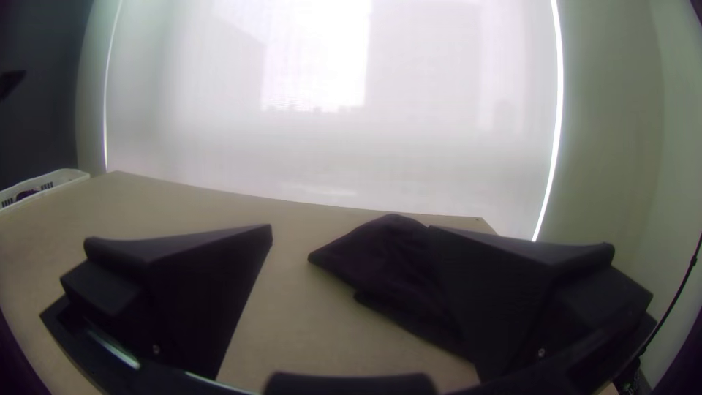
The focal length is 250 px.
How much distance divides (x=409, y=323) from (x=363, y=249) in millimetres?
133

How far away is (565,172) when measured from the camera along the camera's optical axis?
0.56m

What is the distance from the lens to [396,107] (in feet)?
2.06

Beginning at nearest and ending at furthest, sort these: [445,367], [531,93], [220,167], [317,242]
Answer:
[445,367]
[317,242]
[531,93]
[220,167]

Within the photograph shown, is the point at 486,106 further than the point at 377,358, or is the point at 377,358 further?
the point at 486,106

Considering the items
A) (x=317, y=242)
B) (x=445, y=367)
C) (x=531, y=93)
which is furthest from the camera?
(x=531, y=93)

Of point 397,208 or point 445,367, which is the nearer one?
point 445,367

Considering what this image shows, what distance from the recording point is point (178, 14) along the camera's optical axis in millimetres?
629

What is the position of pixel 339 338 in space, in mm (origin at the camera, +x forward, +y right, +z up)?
(208, -12, -169)

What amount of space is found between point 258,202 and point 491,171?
0.62m

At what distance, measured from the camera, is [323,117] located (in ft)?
2.15

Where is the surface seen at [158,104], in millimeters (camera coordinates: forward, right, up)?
(703, -713, 232)

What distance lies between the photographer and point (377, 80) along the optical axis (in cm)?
61.8

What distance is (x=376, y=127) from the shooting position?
0.64 m

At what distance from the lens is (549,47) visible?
0.53 metres

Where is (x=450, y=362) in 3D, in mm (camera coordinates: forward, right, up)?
(171, 94, -185)

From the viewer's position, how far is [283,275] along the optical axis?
30.2 cm

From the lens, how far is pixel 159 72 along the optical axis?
678mm

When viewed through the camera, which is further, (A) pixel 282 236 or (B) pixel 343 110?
(B) pixel 343 110

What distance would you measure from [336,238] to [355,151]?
0.29m

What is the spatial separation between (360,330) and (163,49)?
40.70 inches

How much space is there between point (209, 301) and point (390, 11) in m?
0.71

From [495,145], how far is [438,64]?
272 millimetres
